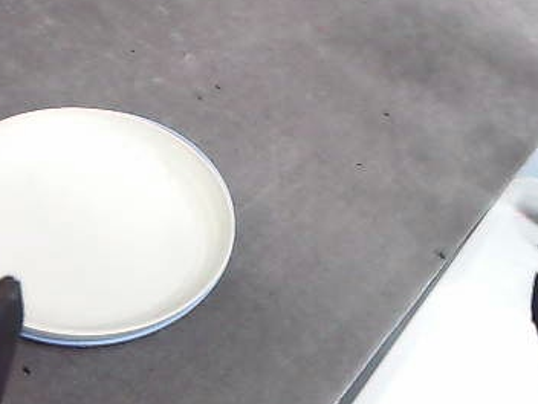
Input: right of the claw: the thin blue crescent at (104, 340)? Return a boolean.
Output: False
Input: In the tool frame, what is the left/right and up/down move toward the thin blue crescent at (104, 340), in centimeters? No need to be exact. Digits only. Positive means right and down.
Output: [-11, 21]
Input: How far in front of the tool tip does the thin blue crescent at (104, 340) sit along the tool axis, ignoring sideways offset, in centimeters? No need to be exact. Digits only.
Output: 26
